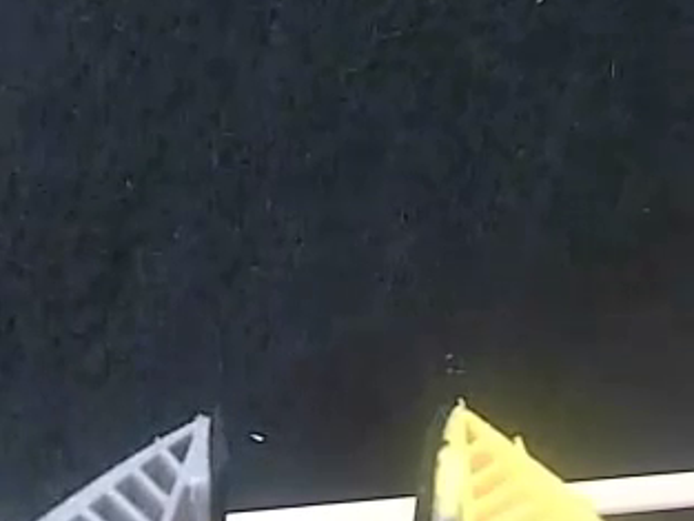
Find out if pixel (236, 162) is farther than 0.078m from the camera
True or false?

True.

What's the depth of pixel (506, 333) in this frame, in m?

I'd say 0.174m.

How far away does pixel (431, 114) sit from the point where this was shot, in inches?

Around 7.1in.

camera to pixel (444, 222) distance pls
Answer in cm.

About 17.6cm from the camera.

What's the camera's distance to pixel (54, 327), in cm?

Depth: 16.5cm.

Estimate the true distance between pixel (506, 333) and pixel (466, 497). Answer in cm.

6.1cm

